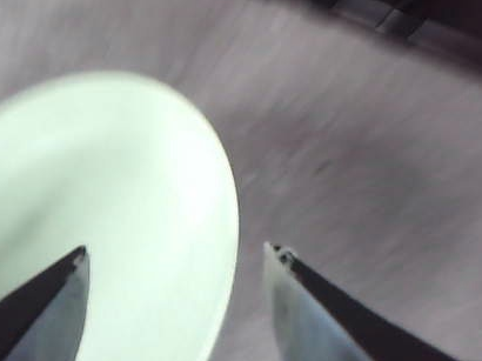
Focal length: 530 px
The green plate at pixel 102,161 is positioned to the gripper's left.
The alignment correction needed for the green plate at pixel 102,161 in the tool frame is 5.0 centimeters to the left and 4.4 centimeters down.
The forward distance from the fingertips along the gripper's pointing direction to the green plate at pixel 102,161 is 17.8 centimeters.
